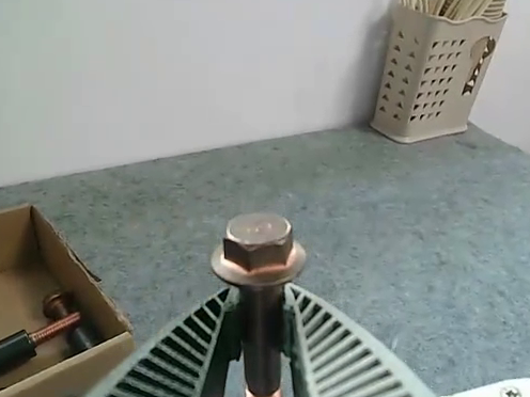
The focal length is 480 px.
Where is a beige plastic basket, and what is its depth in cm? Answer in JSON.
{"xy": [439, 57], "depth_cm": 61.6}
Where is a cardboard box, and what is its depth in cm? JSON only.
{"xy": [0, 261], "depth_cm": 33.8}
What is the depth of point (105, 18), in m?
0.422
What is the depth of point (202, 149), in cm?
55.5
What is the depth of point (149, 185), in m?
0.477
